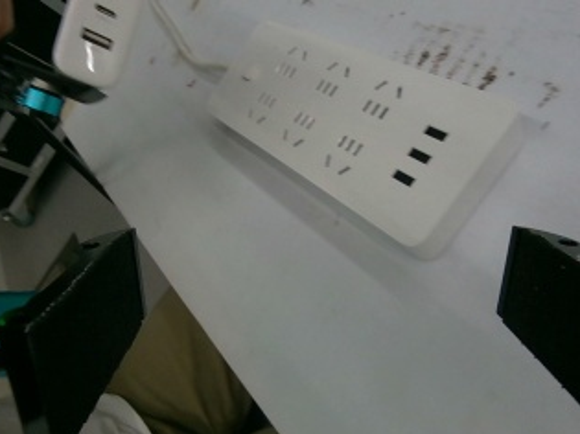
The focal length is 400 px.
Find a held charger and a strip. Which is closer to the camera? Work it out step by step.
Held charger: at (96, 28), depth ≈ 17.1 cm
Strip: at (365, 125), depth ≈ 23.2 cm
Compare the depths: 17.1 < 23.2
Answer: held charger
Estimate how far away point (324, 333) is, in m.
0.238
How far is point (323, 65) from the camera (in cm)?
26.5
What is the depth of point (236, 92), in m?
0.308
